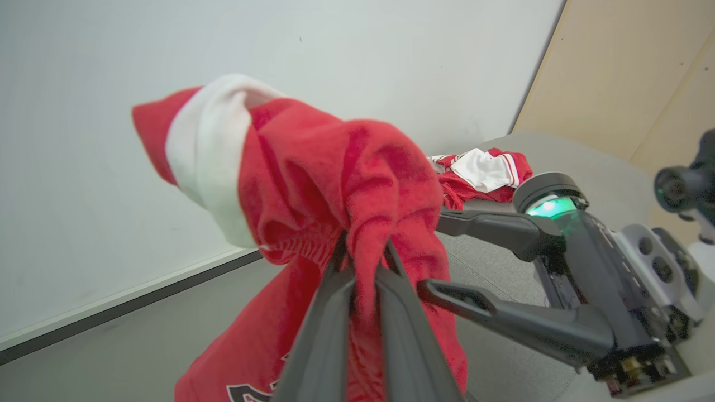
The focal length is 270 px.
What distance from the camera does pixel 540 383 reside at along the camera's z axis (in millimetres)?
412

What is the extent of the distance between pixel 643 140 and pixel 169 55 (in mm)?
1703

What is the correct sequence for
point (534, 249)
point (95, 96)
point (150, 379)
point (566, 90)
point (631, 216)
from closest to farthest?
point (534, 249) → point (95, 96) → point (150, 379) → point (631, 216) → point (566, 90)

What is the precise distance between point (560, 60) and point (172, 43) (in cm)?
156.2

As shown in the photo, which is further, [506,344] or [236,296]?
[236,296]

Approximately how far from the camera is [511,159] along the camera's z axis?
570mm

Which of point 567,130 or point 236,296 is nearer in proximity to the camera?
point 236,296

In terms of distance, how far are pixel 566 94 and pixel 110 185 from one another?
174.0 centimetres

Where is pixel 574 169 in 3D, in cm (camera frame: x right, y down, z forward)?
(69.3, -13.9, 85.0)

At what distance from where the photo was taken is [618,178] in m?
0.815

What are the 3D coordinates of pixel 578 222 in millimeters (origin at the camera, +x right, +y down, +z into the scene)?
(135, 6, 163)

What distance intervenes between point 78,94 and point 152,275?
417mm

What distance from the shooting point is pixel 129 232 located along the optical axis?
0.565 m

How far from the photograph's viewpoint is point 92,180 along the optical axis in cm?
48.0

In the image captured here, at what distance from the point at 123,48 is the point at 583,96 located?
1.662 m

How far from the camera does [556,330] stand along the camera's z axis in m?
0.113

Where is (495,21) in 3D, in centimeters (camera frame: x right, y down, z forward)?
(52.3, -72.8, 100.4)

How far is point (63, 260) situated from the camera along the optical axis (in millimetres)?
507

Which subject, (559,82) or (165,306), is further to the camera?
(559,82)

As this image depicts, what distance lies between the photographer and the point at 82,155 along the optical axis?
454 millimetres

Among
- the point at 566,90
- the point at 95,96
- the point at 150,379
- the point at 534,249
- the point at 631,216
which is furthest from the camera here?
the point at 566,90

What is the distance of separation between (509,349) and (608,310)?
0.371 metres

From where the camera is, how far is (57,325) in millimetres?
547
